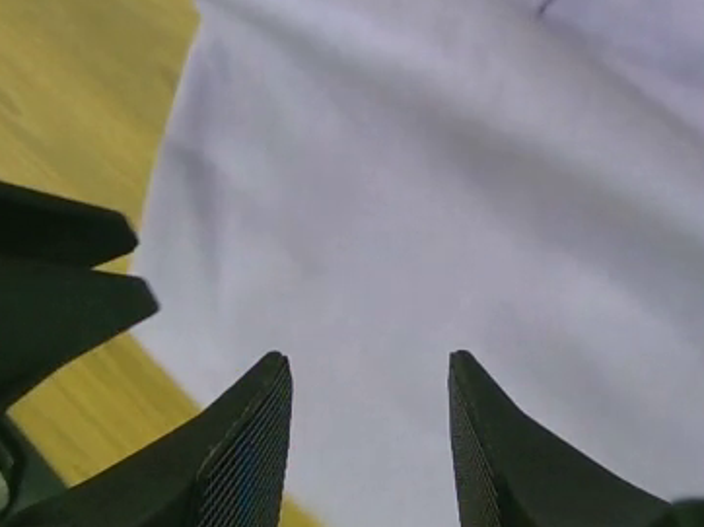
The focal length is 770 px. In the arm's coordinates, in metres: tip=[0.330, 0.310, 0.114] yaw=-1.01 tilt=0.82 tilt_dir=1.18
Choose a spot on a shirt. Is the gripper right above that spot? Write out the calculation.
Shirt: pixel (549, 185)
Where the gripper would land: (550, 267)
Error right in the image ≈ 0.000 m
Error up in the image ≈ 0.024 m
Image right, in the arm's axes = (cos(yaw), sin(yaw)) = (cos(-1.01), sin(-1.01)) = (0.532, -0.847)
Image up, in the arm's axes = (-sin(yaw), cos(yaw)) = (0.847, 0.532)
Move = error right × image right + error up × image up = 0.000 × (0.532, -0.847) + 0.024 × (0.847, 0.532) = (0.020, 0.013) m
Target = tip + move = (0.330, 0.310) + (0.020, 0.013) = (0.350, 0.323) m
Length of the move = √(0.020² + 0.013²) = 0.024 m
Lined up (within 0.02 m)? 0.024 ≥ 0.02, so no
